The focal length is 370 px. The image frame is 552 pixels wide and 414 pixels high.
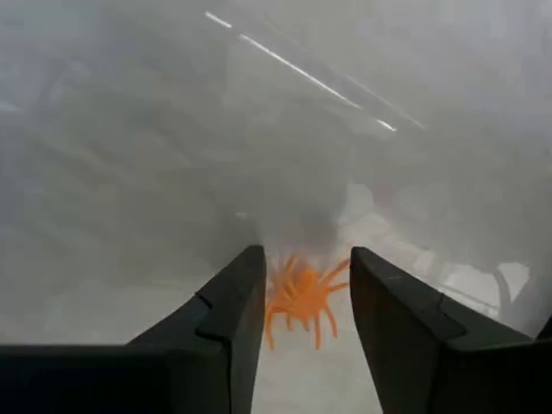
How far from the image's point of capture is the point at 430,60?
10.3 cm

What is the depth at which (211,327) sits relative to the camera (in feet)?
0.207

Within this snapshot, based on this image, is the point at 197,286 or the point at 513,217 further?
the point at 513,217

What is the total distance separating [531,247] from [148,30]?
0.146 meters

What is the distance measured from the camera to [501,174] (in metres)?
0.123

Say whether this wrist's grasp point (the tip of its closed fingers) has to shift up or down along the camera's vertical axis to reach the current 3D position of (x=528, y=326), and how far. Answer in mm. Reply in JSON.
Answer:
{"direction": "down", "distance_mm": 31}

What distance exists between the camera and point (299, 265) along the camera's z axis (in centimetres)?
11.2

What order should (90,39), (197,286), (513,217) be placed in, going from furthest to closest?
(513,217), (197,286), (90,39)

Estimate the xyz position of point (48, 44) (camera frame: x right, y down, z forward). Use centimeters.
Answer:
(-4.7, -3.4, 7.7)

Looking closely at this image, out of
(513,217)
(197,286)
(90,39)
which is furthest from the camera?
(513,217)

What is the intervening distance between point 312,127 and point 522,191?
0.271 feet

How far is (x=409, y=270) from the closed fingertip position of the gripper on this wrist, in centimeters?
3.7

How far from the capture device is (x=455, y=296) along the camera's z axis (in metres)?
0.135

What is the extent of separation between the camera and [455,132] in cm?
11.3

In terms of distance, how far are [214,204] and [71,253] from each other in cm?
3.7

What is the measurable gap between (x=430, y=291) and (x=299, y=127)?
51 millimetres

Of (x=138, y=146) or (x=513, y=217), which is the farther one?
(x=513, y=217)

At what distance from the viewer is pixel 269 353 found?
0.120 meters

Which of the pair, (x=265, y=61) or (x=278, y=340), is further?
(x=278, y=340)

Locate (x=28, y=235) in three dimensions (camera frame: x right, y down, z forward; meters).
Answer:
(-0.058, 0.007, 0.088)

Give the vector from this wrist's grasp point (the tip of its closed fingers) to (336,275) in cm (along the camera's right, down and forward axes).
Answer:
(0.7, 0.3, 0.8)

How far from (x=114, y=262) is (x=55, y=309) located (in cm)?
1.9

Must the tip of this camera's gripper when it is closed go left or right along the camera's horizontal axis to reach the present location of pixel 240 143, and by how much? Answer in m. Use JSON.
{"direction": "left", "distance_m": 0.020}

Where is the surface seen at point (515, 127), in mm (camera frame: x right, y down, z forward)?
(77, -26, 118)

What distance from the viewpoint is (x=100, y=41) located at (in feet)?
0.261

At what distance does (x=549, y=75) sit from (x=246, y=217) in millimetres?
104

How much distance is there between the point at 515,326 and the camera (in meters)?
0.151
